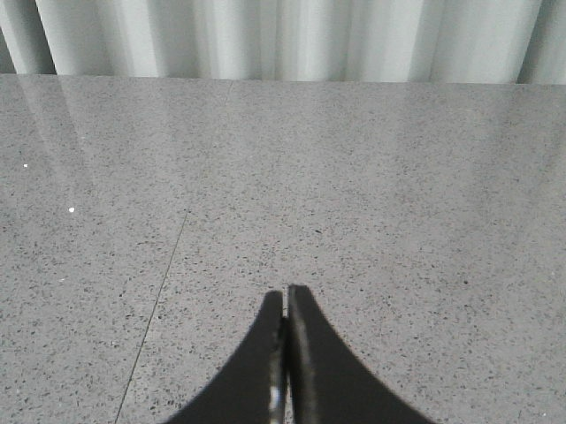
Give the depth of pixel (493, 259) relative to the camera.

14.4 inches

Please identify which of pixel (453, 115) and pixel (306, 314) is nearest the camera.

pixel (306, 314)

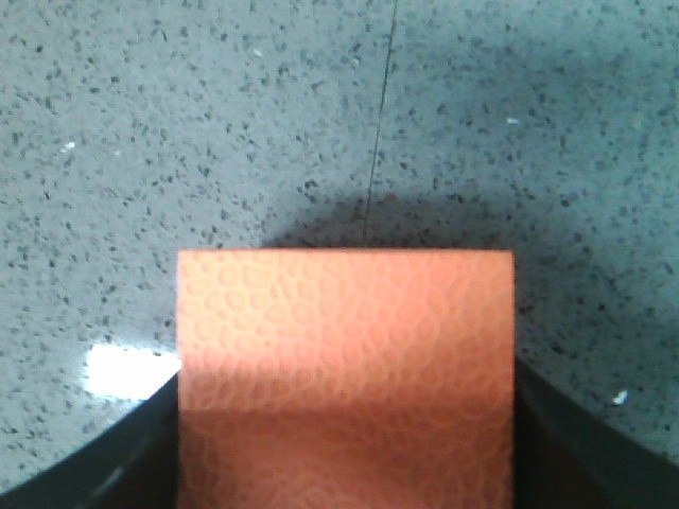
Give the depth of pixel (223, 392) relative to the camera.

3.5 inches

Please identify which of pixel (351, 355) and pixel (230, 59) is nearest the camera.

pixel (351, 355)

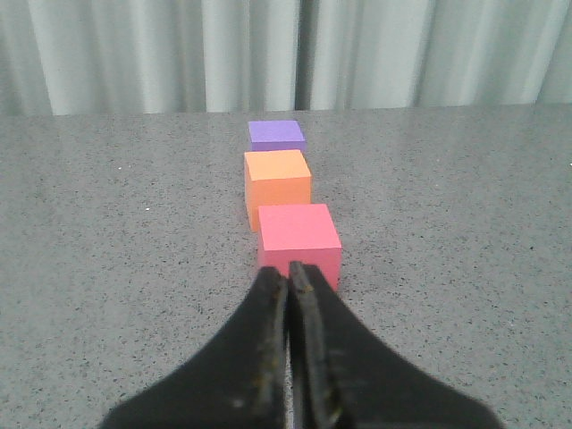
Give the depth of pixel (55, 395) relative to the camera.

11.2 inches

Please identify which of pixel (519, 276) and pixel (512, 80) is nearest the camera.

pixel (519, 276)

